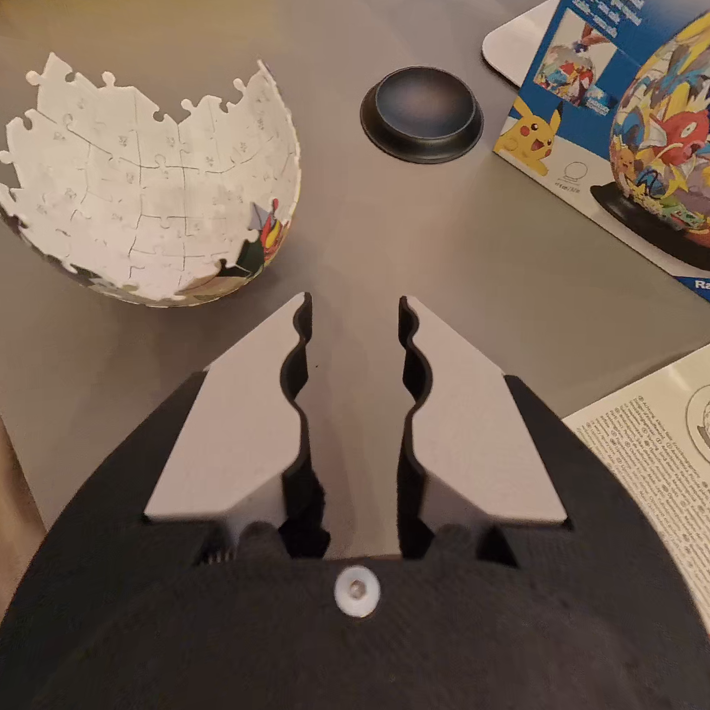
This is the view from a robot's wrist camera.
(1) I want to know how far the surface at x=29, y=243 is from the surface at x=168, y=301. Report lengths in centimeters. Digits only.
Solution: 5.0
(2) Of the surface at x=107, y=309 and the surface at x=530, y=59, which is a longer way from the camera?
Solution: surface at x=530, y=59
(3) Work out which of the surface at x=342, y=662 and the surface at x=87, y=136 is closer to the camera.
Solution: surface at x=342, y=662
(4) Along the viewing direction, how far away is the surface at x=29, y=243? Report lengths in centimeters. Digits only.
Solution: 13.7
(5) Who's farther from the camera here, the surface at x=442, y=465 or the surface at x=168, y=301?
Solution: surface at x=168, y=301
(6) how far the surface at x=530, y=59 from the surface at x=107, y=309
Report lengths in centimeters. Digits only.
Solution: 36.4
